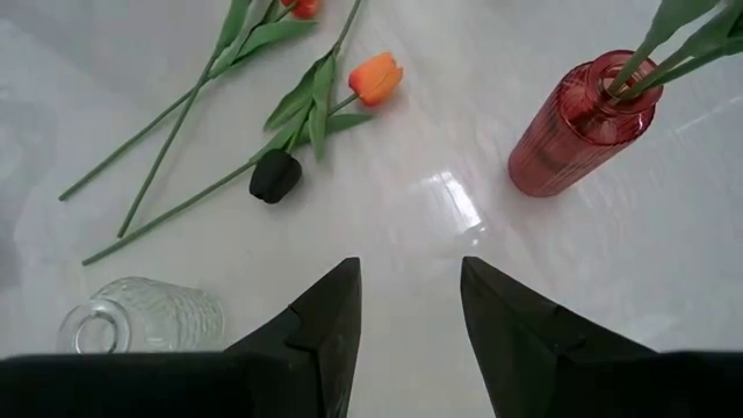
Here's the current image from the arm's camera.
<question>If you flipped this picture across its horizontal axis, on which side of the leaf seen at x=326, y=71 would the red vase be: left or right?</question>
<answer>right</answer>
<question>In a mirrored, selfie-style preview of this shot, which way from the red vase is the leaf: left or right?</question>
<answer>right</answer>
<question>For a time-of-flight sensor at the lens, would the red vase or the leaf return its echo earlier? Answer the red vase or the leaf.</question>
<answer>the red vase</answer>
